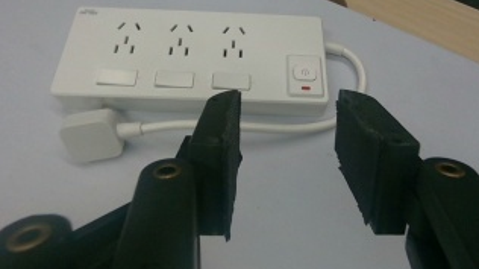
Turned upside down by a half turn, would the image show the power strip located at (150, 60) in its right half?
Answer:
yes
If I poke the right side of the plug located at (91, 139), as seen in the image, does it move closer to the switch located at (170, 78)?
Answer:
no
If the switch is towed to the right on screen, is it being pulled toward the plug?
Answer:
no
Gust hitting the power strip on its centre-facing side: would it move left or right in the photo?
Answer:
left
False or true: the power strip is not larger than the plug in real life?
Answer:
false
